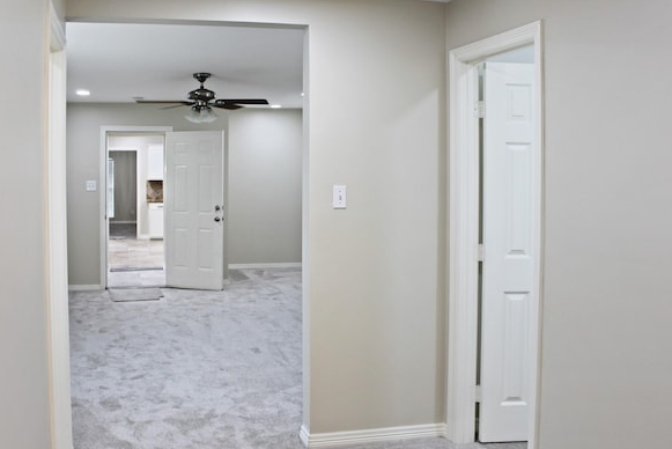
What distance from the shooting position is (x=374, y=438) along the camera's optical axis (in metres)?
3.35

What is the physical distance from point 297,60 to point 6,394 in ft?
15.3

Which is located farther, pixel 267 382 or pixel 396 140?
pixel 267 382

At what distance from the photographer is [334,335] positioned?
10.9 ft

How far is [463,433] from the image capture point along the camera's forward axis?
3.35 m

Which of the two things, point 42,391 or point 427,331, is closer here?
point 42,391

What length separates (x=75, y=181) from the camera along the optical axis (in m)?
8.30

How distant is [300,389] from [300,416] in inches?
19.6

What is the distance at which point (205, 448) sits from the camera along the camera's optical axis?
128 inches

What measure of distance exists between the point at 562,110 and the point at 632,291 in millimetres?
747

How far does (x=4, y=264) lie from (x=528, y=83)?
8.75ft

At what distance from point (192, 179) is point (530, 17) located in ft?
20.3

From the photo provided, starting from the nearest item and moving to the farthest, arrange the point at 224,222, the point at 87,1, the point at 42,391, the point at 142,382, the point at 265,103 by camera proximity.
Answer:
the point at 42,391
the point at 87,1
the point at 142,382
the point at 265,103
the point at 224,222

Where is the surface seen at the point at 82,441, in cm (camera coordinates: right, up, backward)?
(-131, -112, -332)

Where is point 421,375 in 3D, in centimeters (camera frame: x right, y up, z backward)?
(46, -80, -340)

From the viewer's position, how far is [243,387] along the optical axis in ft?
14.0

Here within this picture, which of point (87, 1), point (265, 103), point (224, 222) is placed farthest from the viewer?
point (224, 222)

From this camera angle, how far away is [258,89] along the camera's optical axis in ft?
25.0

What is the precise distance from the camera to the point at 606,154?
2.24 metres

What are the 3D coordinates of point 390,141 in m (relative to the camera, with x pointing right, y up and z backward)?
(0.28, 0.43, -3.31)

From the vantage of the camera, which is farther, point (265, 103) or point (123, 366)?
point (265, 103)

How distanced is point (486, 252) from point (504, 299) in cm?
27

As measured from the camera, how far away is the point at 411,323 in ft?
11.1
